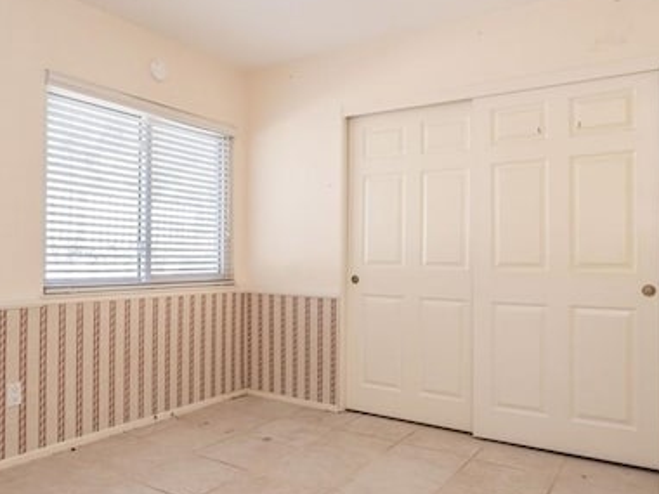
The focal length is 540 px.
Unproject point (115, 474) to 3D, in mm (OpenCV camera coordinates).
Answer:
(-1099, 1163, 2666)

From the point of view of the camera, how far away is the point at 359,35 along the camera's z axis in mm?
3738

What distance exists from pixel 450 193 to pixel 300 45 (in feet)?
4.93

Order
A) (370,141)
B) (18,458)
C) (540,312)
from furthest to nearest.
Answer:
(370,141) → (540,312) → (18,458)

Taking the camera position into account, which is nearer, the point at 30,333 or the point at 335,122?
the point at 30,333

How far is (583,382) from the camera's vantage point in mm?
3146

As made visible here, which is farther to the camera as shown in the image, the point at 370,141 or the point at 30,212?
the point at 370,141

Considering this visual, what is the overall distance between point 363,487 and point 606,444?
1435mm

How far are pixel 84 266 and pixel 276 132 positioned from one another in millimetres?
1840

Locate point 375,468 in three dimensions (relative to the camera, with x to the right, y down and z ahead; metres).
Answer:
(0.24, 1.17, 2.86)

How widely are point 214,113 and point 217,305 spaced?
1484mm

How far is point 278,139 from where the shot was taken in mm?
4280

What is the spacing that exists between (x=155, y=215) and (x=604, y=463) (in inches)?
123

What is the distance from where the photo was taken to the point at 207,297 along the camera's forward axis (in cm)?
405

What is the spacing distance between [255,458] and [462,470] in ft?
3.61

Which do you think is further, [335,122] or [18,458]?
[335,122]

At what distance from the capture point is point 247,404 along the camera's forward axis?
13.2 ft

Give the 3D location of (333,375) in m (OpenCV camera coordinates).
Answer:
(0.02, 0.94, 3.96)

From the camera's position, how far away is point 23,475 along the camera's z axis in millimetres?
2606

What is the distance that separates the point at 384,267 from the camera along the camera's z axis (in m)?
3.83

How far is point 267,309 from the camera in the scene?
4.26 metres

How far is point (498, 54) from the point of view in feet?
11.2

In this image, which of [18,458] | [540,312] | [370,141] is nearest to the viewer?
[18,458]
